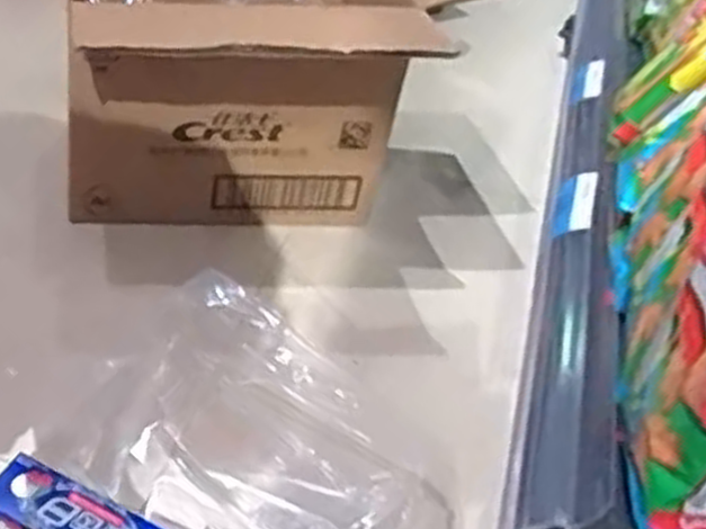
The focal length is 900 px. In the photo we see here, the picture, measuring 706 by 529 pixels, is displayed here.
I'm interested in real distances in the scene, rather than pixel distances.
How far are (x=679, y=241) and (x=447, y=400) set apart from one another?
1.075 ft

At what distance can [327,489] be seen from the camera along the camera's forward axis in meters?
0.675

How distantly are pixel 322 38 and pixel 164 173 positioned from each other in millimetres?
227

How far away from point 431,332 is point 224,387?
0.222m

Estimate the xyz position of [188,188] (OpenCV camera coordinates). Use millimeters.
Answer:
(-166, -77, 899)

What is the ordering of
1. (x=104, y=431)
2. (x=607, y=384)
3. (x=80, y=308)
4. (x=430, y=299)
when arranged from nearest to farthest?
(x=607, y=384) → (x=104, y=431) → (x=80, y=308) → (x=430, y=299)

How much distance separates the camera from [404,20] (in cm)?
81.3

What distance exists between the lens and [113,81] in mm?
810

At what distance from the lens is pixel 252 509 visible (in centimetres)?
64.1

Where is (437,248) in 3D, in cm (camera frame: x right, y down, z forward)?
(7.8, -1.5, 98.4)

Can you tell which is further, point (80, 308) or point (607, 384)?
point (80, 308)

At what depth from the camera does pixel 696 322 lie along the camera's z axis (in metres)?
0.406

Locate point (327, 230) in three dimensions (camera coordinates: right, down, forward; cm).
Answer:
(-3.2, -3.5, 96.4)

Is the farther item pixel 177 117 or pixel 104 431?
pixel 177 117

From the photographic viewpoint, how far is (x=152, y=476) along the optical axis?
0.636 meters

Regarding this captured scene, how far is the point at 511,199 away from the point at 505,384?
0.305 m

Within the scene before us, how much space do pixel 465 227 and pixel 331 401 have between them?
394mm

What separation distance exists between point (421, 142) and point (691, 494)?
801mm

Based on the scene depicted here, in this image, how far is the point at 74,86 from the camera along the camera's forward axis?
808 millimetres

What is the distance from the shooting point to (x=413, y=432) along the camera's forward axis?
0.750 m

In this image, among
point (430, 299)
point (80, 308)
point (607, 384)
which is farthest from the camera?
point (430, 299)

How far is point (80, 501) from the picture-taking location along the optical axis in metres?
0.571

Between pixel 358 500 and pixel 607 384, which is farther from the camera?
pixel 358 500
